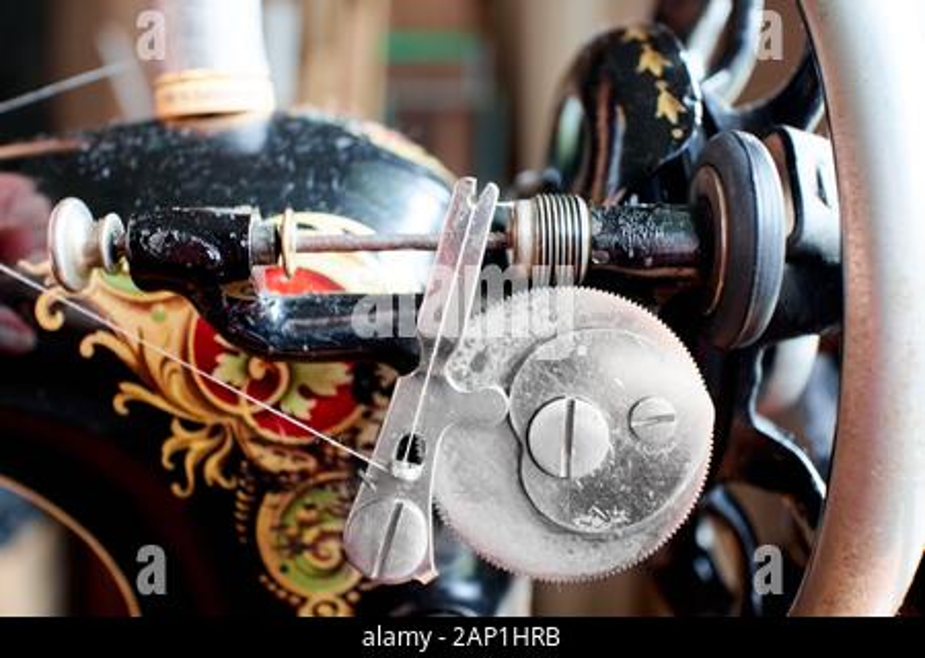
- Work out how long the metal rod is. (in mm)
= 29
- Work out how long the metal lever is. (in mm)
= 56
- How much jaw opening does the metal lever require, in mm?
= 14
- Can you estimate how wide the metal gear actually is, in mm?
= 39
- Any idea how wide the screw located at (387, 539) is, in mm?
= 12
